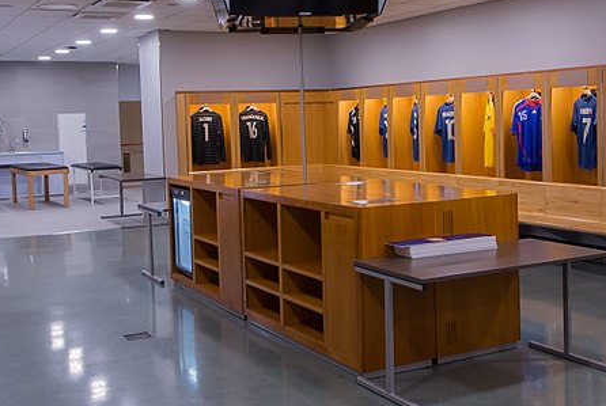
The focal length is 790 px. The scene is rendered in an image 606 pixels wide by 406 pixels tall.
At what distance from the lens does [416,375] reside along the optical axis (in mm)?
4665

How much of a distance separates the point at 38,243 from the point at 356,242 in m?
6.65

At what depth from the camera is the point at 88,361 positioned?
5181 millimetres

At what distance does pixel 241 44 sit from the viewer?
1128 cm

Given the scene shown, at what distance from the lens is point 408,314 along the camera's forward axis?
4679 millimetres

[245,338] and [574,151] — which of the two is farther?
[574,151]

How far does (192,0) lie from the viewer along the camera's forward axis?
8348mm

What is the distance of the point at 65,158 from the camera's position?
1714 centimetres

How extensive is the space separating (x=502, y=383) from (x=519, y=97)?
17.2 feet

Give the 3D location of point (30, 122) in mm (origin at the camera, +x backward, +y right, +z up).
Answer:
(-16677, -5700, 1692)

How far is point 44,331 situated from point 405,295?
286 centimetres

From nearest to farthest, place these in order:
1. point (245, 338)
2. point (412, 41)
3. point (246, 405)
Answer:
point (246, 405), point (245, 338), point (412, 41)

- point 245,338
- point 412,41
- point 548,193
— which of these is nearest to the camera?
point 245,338

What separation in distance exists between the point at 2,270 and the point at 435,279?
5.89m

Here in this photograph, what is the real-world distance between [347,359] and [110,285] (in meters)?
3.44

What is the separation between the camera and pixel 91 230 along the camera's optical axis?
1117 cm

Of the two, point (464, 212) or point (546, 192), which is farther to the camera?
point (546, 192)

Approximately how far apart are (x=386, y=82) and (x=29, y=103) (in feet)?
29.3

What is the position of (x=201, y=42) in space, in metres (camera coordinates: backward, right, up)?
(-11.02, -1.42, 2.26)

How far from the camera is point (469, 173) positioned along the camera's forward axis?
980cm

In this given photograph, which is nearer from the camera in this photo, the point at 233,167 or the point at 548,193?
the point at 548,193

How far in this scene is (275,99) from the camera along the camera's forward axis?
1159 centimetres

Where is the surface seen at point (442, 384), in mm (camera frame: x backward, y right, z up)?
(-4500, 790, -1027)
